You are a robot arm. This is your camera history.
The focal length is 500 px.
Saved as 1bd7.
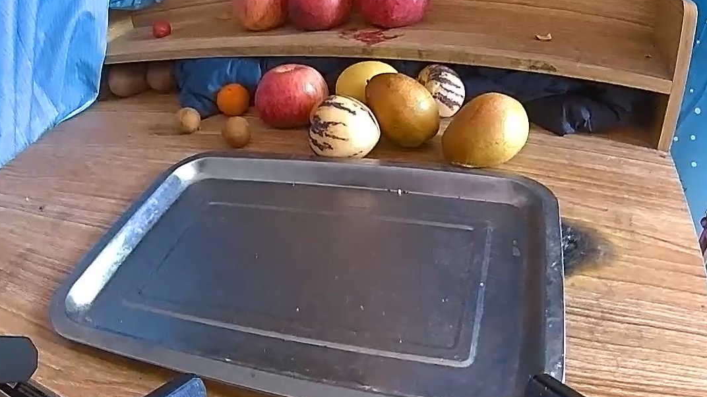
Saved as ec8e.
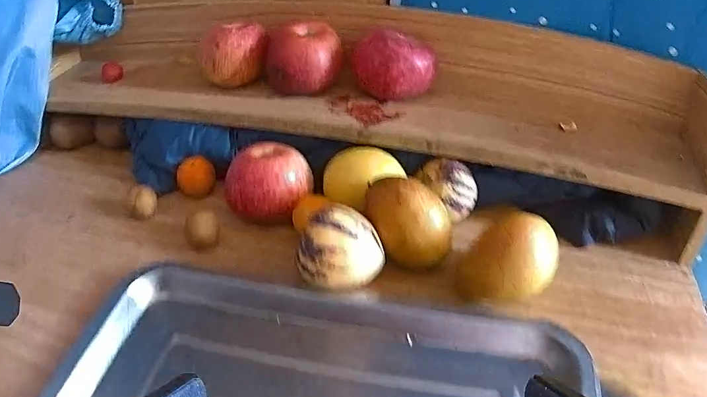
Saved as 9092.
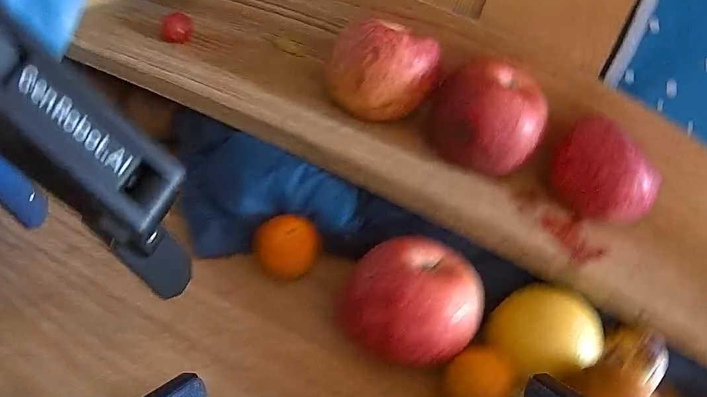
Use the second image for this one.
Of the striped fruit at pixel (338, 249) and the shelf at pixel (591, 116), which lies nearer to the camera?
the striped fruit

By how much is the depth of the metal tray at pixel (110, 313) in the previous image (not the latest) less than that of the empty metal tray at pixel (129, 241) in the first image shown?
2.0 in

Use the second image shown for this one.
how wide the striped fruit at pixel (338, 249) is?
roughly 2.1 in

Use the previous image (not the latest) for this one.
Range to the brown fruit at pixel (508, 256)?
roughly 11.5 in

